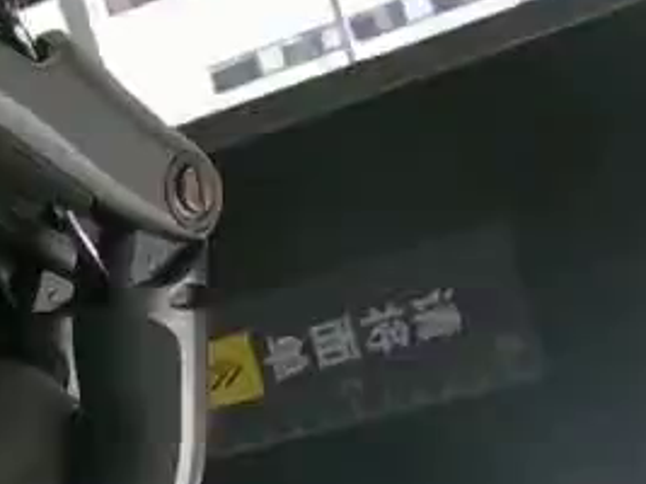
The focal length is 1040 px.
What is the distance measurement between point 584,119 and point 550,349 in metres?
0.068

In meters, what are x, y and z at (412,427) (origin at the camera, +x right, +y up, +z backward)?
(0.027, -0.058, -0.328)

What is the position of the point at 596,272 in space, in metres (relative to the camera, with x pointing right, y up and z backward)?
(0.079, -0.010, -0.326)

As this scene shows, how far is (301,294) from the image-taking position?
33.2 cm

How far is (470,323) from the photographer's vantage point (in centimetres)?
32.8

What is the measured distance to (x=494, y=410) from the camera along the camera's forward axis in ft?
1.069

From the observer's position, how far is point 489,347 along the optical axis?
1.073ft

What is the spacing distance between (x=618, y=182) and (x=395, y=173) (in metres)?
0.064

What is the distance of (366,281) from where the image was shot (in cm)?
33.1

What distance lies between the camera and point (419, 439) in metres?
0.327

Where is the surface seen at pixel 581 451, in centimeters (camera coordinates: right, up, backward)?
(7.7, -6.4, -32.4)

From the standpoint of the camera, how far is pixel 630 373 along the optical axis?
0.323 m

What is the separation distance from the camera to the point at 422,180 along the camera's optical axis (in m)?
0.331

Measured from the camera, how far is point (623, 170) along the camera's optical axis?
32.7 cm
